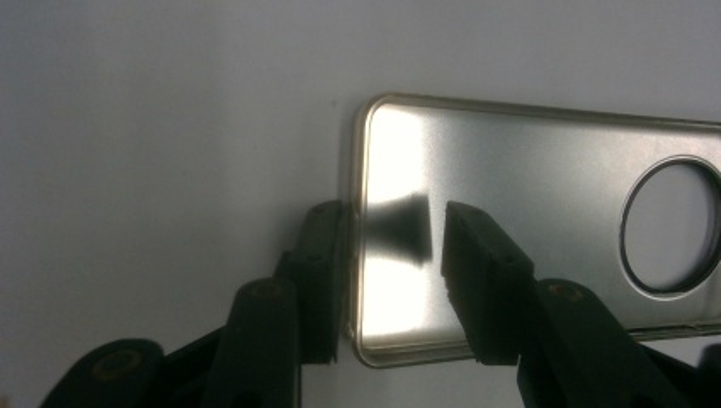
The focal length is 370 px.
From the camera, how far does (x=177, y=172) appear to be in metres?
0.095

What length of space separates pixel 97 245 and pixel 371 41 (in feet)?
0.296

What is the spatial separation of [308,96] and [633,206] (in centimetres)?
12.7

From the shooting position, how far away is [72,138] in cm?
8.8

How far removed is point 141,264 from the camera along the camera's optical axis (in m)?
0.095

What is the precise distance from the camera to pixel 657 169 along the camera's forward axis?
0.139 meters

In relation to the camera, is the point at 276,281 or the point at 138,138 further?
the point at 138,138

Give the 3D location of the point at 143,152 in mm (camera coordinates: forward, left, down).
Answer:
(92, 54, -13)

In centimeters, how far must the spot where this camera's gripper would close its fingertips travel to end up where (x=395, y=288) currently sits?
2.0

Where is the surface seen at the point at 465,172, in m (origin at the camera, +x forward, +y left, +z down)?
(0.117, -0.033, -0.010)

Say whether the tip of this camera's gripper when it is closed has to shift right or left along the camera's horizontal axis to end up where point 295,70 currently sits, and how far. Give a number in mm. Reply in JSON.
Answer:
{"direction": "left", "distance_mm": 27}

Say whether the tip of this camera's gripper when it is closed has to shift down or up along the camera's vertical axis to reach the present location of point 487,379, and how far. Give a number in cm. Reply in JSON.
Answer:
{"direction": "down", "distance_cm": 5.5}

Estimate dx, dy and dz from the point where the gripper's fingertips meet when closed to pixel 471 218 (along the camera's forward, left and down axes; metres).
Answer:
(-0.029, -0.016, -0.003)

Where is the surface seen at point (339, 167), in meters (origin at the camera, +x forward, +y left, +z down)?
(0.106, 0.006, -0.011)

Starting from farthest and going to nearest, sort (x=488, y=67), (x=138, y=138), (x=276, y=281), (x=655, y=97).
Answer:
(x=655, y=97)
(x=488, y=67)
(x=138, y=138)
(x=276, y=281)

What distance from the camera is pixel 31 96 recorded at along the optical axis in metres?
0.085

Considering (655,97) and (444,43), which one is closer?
(444,43)

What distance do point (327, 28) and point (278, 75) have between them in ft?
0.063

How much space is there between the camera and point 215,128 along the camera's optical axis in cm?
9.6

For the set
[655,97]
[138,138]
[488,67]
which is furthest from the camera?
[655,97]

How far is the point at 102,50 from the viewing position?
8.8 cm

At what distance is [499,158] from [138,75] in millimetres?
105

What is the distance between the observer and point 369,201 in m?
0.109

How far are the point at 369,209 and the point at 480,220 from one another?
37 mm

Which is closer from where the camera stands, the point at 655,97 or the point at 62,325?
the point at 62,325

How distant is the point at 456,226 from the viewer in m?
0.085

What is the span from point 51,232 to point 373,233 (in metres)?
0.082
